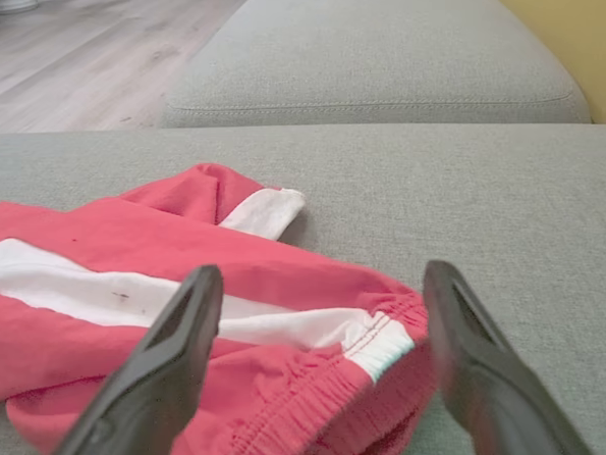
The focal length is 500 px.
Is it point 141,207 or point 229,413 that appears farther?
point 141,207

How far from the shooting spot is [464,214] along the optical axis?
1.009ft

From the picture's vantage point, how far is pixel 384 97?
600 millimetres

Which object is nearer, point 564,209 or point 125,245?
point 125,245

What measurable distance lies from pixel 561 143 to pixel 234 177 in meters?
0.275

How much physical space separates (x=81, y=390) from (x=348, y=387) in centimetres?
10.7

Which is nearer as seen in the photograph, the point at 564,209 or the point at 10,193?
the point at 564,209

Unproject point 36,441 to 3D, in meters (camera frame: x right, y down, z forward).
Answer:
(-0.099, 0.079, 0.184)

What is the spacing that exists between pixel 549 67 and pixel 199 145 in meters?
0.476

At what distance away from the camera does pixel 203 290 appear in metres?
0.100

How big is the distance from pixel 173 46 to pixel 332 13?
1.548 meters

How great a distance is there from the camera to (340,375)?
0.505 feet

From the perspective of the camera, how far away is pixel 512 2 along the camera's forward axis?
1.037 meters

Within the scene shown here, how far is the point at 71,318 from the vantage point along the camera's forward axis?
19.9cm

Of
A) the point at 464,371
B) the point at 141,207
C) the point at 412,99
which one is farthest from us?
the point at 412,99

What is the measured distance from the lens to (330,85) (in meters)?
0.619

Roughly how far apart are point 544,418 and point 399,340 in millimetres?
95

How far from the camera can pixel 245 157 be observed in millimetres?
390

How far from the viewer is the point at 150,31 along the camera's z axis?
243.7 cm

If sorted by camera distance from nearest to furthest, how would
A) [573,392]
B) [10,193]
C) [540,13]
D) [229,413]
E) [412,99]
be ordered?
[229,413]
[573,392]
[10,193]
[412,99]
[540,13]

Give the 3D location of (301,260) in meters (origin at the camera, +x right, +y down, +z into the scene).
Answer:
(0.000, 0.013, 0.203)

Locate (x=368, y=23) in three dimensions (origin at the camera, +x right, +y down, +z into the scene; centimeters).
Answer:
(9.8, -30.5, 75.6)

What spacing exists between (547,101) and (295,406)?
566 millimetres
